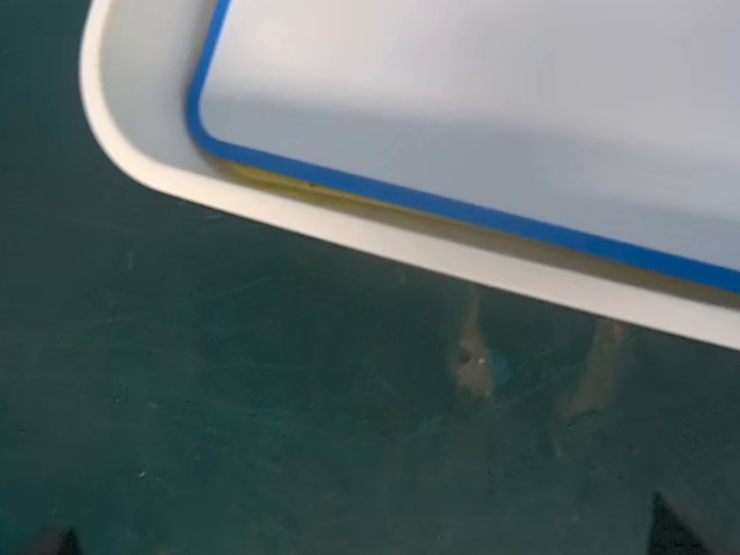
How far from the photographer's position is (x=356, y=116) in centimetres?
27.2

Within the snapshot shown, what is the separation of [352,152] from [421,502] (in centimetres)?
11.9

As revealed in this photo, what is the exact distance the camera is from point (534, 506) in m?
0.255

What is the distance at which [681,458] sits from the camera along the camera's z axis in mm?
245

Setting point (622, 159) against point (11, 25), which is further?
point (11, 25)

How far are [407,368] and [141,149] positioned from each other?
120 millimetres

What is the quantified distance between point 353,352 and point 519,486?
0.072 m

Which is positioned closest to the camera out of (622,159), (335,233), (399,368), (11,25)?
(335,233)

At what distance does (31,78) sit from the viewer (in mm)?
336

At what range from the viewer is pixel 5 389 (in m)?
0.316

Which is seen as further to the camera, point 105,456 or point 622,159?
point 105,456

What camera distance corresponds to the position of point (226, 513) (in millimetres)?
283

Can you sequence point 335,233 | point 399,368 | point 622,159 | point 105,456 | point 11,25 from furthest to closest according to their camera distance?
point 11,25 → point 105,456 → point 399,368 → point 622,159 → point 335,233

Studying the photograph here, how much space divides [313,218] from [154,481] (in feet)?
0.460

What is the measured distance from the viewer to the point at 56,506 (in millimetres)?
302

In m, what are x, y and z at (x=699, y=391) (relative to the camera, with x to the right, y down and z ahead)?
(0.107, 0.033, 0.246)

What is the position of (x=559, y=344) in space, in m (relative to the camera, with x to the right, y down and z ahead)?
(0.066, 0.020, 0.259)

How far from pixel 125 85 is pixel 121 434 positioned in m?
0.131

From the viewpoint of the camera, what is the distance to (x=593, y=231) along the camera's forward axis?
24.2cm

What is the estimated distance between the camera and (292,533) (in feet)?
0.904

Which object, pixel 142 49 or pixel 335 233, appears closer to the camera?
pixel 335 233

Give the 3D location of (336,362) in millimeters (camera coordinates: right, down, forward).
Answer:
(-13, 28, 279)

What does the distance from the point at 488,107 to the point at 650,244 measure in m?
0.071
